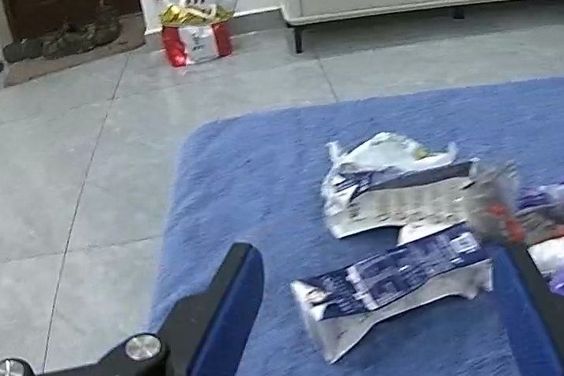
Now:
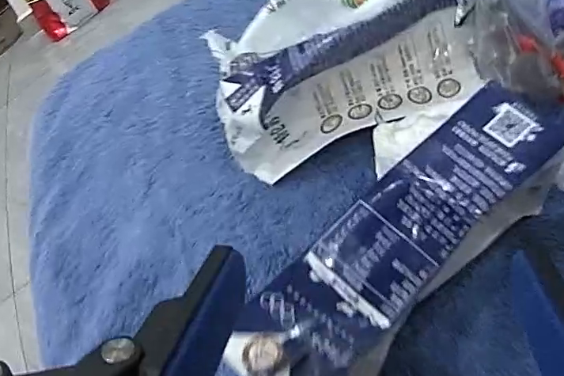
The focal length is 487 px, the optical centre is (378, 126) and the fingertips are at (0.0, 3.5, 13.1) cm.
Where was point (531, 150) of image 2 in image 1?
[471, 258]
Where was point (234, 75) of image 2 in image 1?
[341, 173]
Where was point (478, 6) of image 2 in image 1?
[478, 181]
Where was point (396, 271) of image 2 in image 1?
[387, 288]
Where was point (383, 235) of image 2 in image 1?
[386, 270]
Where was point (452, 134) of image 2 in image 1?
[435, 239]
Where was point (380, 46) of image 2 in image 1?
[423, 186]
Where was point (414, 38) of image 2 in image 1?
[441, 187]
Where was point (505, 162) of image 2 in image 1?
[452, 257]
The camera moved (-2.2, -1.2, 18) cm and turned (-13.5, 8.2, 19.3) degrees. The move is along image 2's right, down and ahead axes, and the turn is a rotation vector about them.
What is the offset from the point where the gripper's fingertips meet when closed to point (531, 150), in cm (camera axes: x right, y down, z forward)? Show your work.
Same point in image 1: (471, 258)
Lens distortion: small
Without the rotation = (471, 258) rotated by (13.5, -8.2, -19.3) degrees = (417, 116)
Disparity in x = 417 - 531 = -114 px
Pixels from centre = 417 - 378 = 39 px
Depth = (focal length * move right - pixels from centre * move ahead) / disparity = (487 * (-2.2) - 39 * 18) / (-114) = (-1071.4 - 702) / (-114) = -1773.4 / (-114) = 15.6 cm
Right of the camera: about 5.1 cm
Down from the camera: about 0.8 cm
From the fingertips = (right, down, depth) - fingertips = (5.1, 0.8, 15.6) - (0.0, 3.5, 13.1) = (5.1, -2.7, 2.5) cm
Would the fingertips close on that exact spot? no
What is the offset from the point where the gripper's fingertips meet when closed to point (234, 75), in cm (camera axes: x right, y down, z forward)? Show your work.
Same point in image 1: (341, 173)
Lens distortion: too large to triangulate
Depth: about 21.8 cm
Right of the camera: about -6.7 cm
Down from the camera: about -2.3 cm
From the fingertips = (right, down, depth) - fingertips = (-6.7, -2.3, 21.8) - (0.0, 3.5, 13.1) = (-6.7, -5.8, 8.7) cm
Would the fingertips close on that exact spot? no
